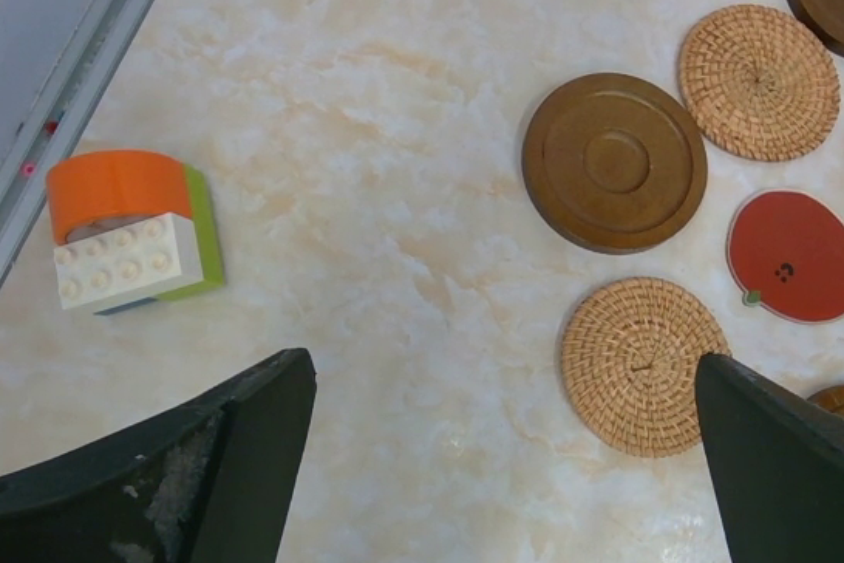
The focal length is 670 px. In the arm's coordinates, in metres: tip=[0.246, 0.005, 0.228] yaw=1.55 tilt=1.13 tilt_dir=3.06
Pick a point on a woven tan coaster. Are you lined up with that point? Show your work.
Woven tan coaster: at (640, 330)
Where the gripper would land, going straight down: (444, 422)
Error right in the picture ≈ 0.108 m
Error up in the picture ≈ 0.050 m
Picture right, in the arm's axes = (cos(yaw), sin(yaw)) = (cos(1.55), sin(1.55)) = (0.021, 1.000)
Picture up, in the arm's axes = (-sin(yaw), cos(yaw)) = (-1.000, 0.021)
Move = error right · picture right + error up · picture up = 0.108 · (0.021, 1.000) + 0.050 · (-1.000, 0.021) = (-0.048, 0.109) m
Target = tip + move = (0.246, 0.005) + (-0.048, 0.109) = (0.198, 0.114) m
Length of the move = √((-0.048)² + 0.109²) = 0.119 m
Lined up (within 0.02 m)? 0.119 ≥ 0.02, so no
